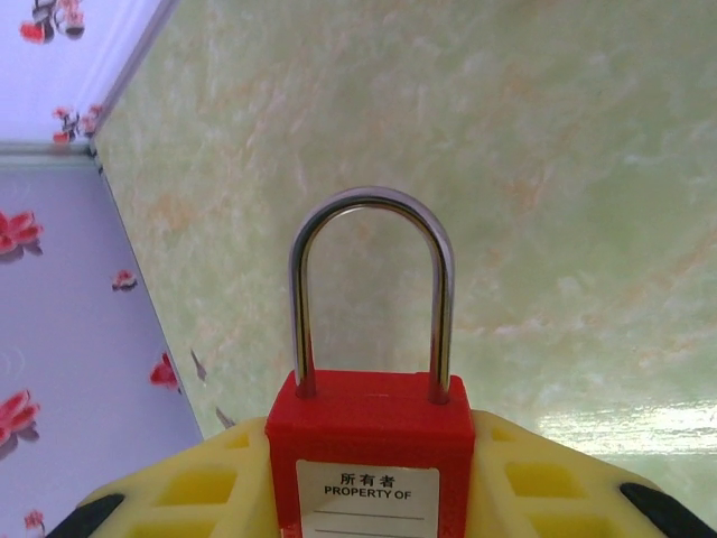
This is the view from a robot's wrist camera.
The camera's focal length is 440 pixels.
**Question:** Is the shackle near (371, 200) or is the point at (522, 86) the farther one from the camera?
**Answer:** The point at (522, 86).

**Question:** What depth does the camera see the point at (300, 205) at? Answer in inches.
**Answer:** 17.2 inches.

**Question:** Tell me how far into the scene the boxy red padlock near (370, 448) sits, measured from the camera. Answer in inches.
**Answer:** 3.1 inches.

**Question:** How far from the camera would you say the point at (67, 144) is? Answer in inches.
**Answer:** 28.6 inches.

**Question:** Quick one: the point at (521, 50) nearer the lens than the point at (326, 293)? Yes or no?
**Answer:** Yes.

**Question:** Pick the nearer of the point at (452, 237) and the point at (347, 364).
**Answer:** The point at (452, 237).

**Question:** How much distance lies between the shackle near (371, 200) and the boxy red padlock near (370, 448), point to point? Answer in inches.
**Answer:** 1.8 inches.

